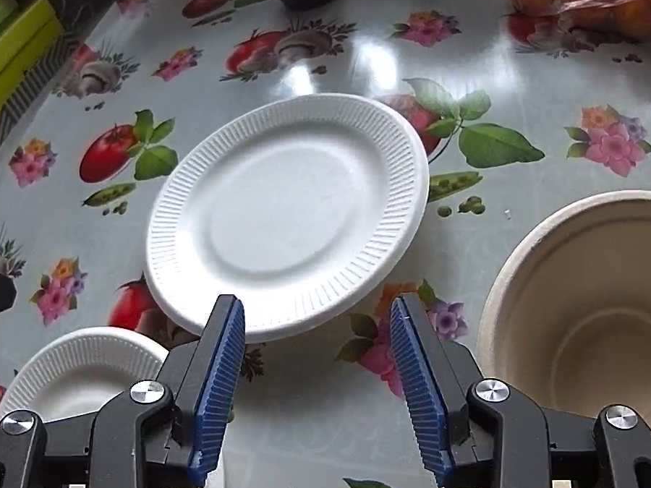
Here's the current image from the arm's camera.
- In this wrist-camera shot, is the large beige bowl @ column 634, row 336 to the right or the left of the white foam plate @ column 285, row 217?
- Right.
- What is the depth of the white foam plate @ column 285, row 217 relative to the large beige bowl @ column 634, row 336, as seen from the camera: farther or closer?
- Farther.
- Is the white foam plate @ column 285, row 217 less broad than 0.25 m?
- Yes.
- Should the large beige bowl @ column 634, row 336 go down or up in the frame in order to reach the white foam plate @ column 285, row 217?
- Up.
